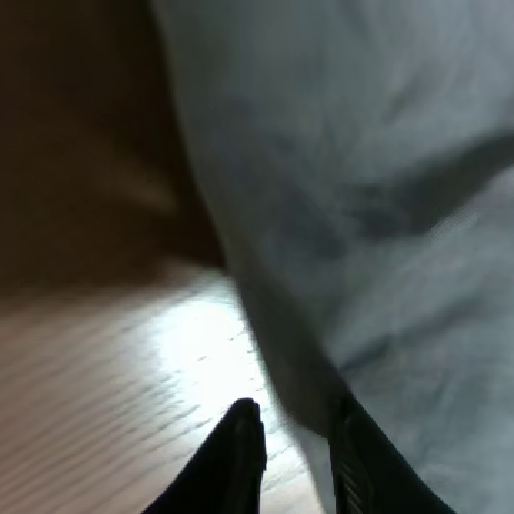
claw tip to the grey cloth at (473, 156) distance (m):
0.095
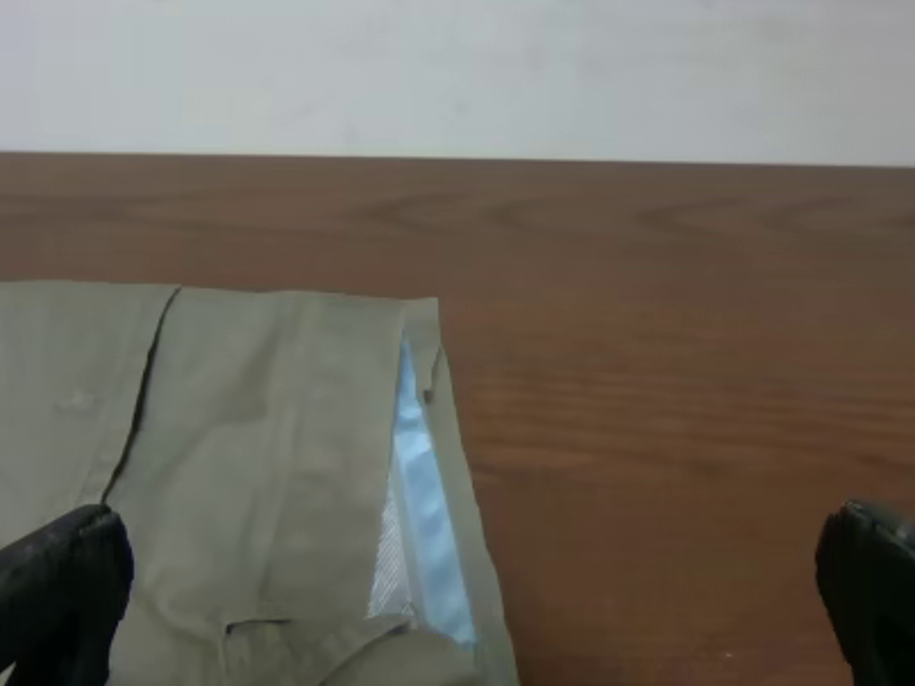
claw tip to the khaki cloth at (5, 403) distance (m):
0.277
